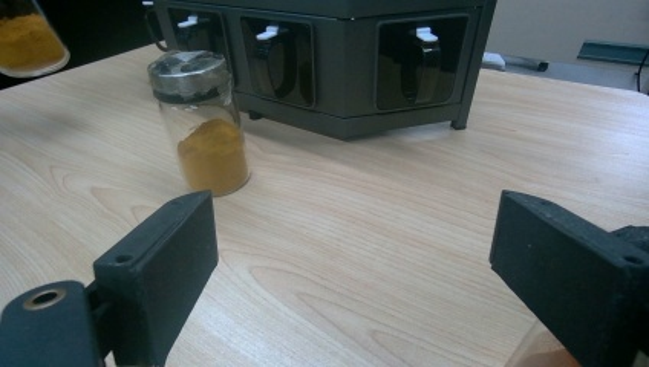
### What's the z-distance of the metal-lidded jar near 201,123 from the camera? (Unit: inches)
9.8 in

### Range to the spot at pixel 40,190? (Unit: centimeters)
30.1 cm

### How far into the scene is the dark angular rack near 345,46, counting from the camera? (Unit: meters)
0.284 m

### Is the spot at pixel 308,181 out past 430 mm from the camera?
nope

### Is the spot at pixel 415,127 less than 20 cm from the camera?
nope

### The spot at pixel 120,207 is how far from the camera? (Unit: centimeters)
28.0 cm

